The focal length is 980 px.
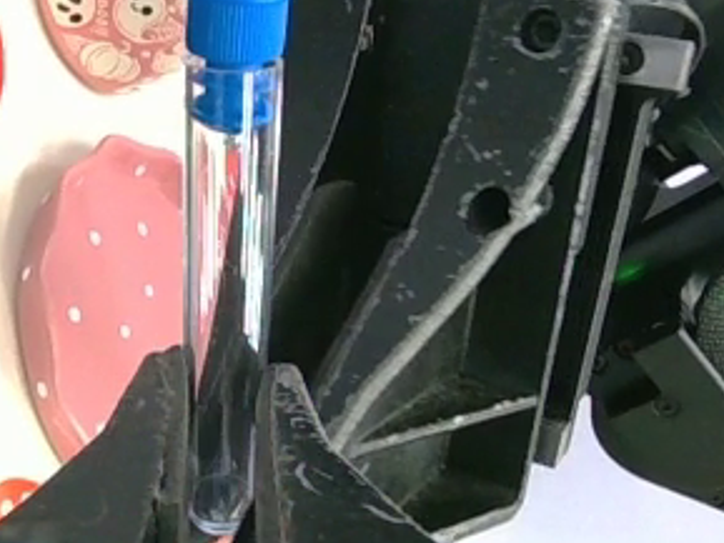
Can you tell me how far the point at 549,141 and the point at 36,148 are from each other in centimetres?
30.8

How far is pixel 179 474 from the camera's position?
0.11 metres

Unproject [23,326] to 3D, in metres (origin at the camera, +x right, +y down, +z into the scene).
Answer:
(-0.134, 0.022, 0.373)

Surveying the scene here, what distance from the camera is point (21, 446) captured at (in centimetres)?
36.4

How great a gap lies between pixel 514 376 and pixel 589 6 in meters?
0.07

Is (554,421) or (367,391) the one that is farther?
(554,421)

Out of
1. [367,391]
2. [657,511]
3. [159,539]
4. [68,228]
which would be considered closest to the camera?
[159,539]

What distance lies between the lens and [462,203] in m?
0.17

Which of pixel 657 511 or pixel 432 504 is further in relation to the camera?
pixel 657 511

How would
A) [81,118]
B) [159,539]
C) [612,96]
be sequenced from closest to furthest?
[159,539]
[612,96]
[81,118]

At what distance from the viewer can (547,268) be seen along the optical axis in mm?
184

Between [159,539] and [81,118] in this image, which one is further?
[81,118]

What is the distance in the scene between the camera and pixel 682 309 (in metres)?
0.27

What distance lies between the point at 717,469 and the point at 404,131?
143 mm

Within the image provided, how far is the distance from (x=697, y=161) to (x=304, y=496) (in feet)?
0.64

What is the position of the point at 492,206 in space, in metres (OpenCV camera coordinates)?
(0.022, -0.011, 0.172)

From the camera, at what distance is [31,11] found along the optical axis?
440 millimetres

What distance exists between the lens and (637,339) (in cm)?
26.7

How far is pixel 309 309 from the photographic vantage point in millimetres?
185

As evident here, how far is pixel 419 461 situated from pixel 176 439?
0.08 m

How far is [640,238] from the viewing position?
283 millimetres

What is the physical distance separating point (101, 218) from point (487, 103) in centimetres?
29.5

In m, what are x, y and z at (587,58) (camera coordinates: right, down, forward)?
(0.038, -0.036, 0.171)
